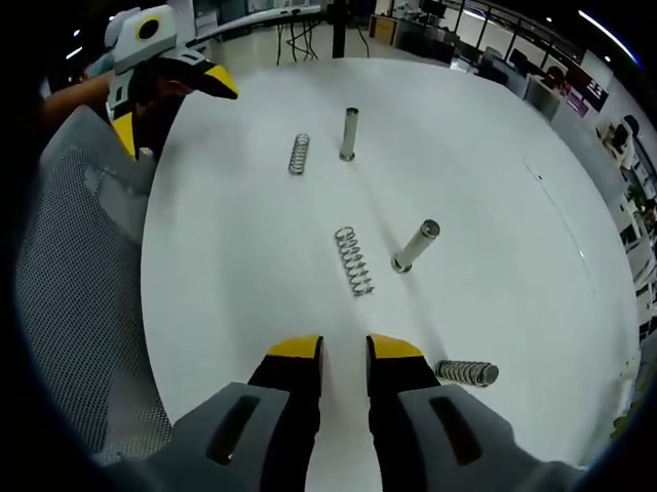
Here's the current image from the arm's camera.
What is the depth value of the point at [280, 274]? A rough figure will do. ~157 mm
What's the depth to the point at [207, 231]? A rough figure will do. ~170 mm
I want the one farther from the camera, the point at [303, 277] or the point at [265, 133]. the point at [265, 133]
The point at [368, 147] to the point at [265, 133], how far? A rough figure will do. ~126 mm
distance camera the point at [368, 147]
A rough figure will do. ~229 mm
